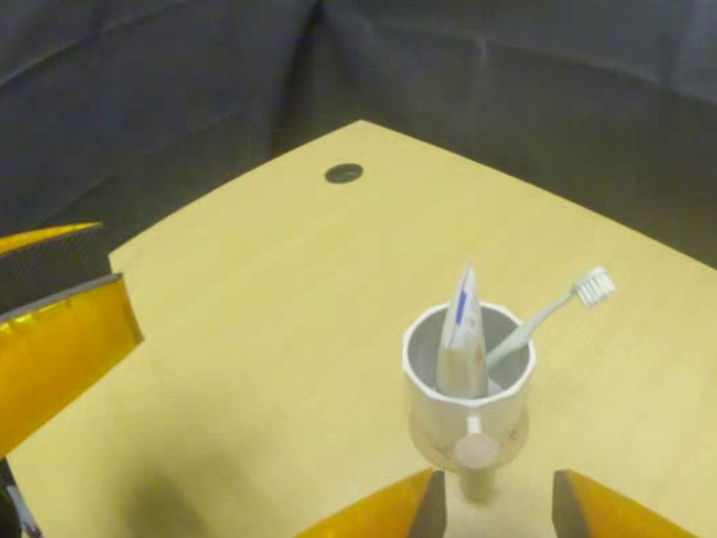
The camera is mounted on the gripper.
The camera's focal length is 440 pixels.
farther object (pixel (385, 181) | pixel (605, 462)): Pixel (385, 181)
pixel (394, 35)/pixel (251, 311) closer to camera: Pixel (251, 311)
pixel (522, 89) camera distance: 0.554 m
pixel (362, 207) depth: 0.551 m
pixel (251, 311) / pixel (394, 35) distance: 0.571 m
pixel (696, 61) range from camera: 0.323 m
